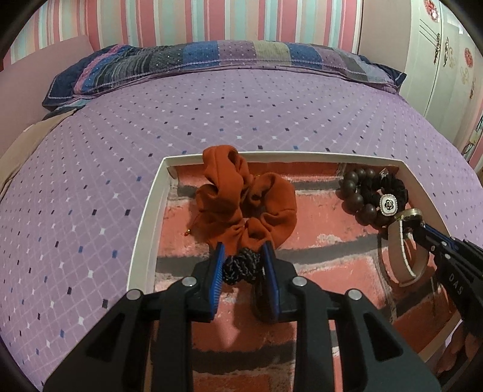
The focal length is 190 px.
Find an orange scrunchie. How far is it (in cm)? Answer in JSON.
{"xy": [234, 196], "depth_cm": 11.8}
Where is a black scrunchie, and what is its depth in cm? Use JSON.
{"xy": [244, 266], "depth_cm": 10.6}
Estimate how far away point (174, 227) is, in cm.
16.3
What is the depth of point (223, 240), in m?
0.133
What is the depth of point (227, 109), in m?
0.337
